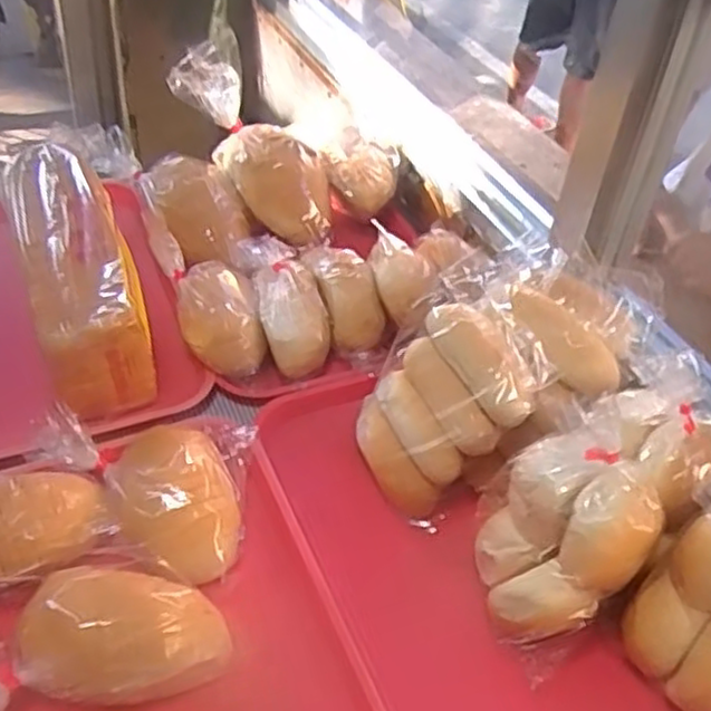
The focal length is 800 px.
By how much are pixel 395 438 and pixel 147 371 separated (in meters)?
0.235

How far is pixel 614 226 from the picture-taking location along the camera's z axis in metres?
0.713

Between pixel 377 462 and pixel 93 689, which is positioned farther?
pixel 377 462

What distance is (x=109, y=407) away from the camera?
72.9cm

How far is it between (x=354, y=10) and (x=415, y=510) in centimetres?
73.7

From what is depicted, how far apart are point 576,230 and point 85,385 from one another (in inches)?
18.03

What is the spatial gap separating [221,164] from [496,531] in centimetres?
54.6

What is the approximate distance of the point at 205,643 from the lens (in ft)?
1.846

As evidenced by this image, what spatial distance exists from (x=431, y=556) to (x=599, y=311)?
253mm

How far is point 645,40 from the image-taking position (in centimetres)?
60.2

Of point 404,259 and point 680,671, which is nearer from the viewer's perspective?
point 680,671

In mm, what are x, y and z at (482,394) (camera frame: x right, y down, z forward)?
(101, 30, 631)

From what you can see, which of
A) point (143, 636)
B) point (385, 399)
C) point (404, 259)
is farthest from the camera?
point (404, 259)

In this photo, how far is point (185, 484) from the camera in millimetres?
623

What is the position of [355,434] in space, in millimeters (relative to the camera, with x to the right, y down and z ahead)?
(0, 72, 738)

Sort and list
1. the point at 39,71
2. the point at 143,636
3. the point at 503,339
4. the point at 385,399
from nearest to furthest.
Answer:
the point at 143,636
the point at 503,339
the point at 385,399
the point at 39,71

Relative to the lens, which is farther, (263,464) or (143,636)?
(263,464)

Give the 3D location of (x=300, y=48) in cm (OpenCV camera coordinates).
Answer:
(-8.3, -46.6, 118.8)

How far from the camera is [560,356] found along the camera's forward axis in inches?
26.06

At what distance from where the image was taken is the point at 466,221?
869mm

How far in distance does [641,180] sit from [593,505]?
0.302m

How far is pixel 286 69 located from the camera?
1291 mm

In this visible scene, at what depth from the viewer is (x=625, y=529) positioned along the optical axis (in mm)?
531
